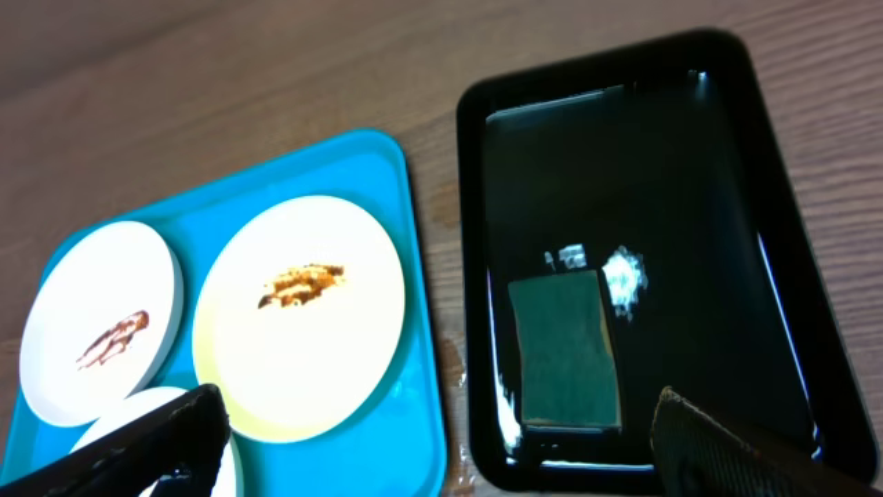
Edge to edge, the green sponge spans 0.056 m.
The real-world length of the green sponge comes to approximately 0.095 m.
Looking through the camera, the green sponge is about 0.281 m away.
